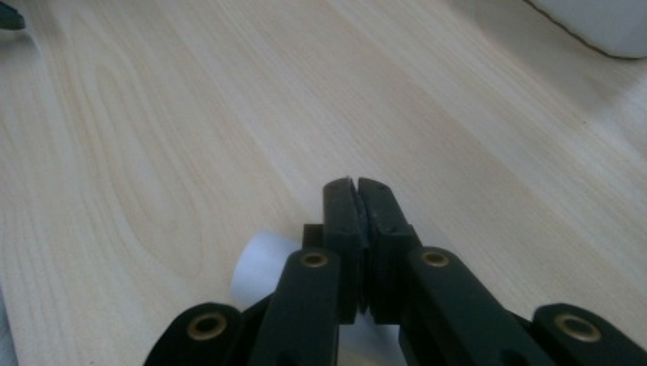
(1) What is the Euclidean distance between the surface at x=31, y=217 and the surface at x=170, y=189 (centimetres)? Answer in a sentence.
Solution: distance from the surface at x=31, y=217 to the surface at x=170, y=189 is roughly 5.8 cm
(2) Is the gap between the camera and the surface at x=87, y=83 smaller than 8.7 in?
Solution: Yes.
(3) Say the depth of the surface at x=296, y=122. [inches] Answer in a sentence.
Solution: The depth of the surface at x=296, y=122 is 6.0 in.
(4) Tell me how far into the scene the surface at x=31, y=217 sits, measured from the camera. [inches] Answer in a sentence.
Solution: The surface at x=31, y=217 is at a depth of 5.4 in.
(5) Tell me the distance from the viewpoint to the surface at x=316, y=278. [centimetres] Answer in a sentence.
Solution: The distance between the lens and the surface at x=316, y=278 is 6.5 cm.
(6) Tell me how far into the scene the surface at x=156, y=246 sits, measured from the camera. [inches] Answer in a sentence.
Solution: The surface at x=156, y=246 lies at roughly 5.1 in from the camera.
